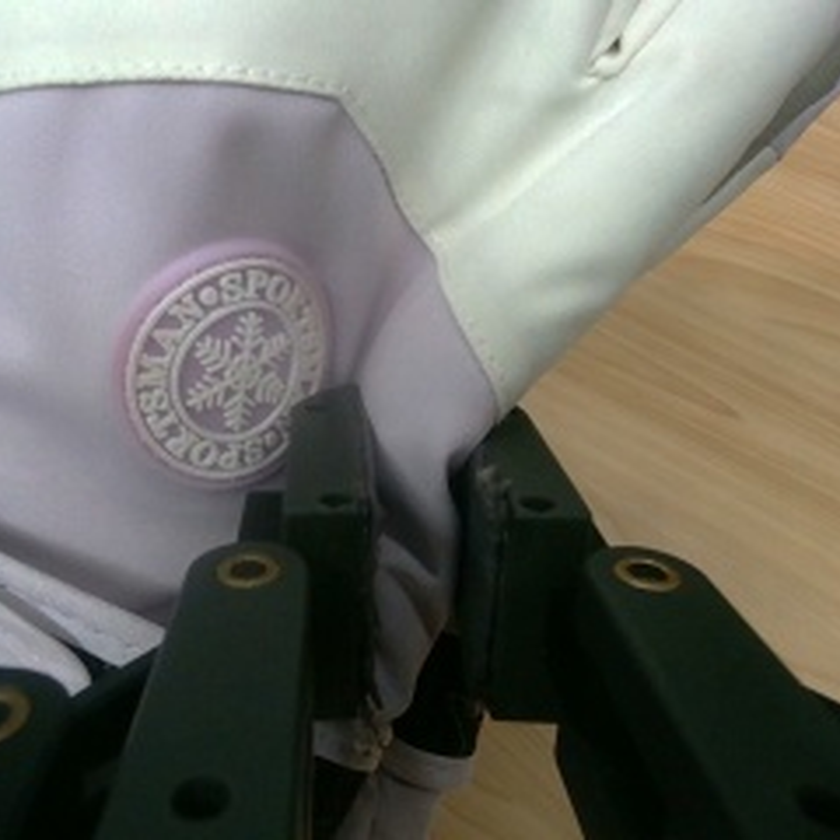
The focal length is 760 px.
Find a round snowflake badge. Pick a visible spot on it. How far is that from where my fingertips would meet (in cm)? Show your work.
Where the fingertips would meet: at (387, 463), depth ≈ 11.2 cm
Round snowflake badge: at (229, 351), depth ≈ 8.6 cm
Ahead = object depth - fingertip depth = 8.6 - 11.2 = -2.6 cm
Right of the fingertips ≈ -2.0 cm
Down from the fingertips ≈ -1.4 cm
Distance = sqrt(ahead^2 + right^2 + down^2) = sqrt((-2.6)^2 + (-2.0)^2 + (-1.4)^2) = 3.6 cm
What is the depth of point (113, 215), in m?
0.078
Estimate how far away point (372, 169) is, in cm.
8.2
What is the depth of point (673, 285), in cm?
30.1
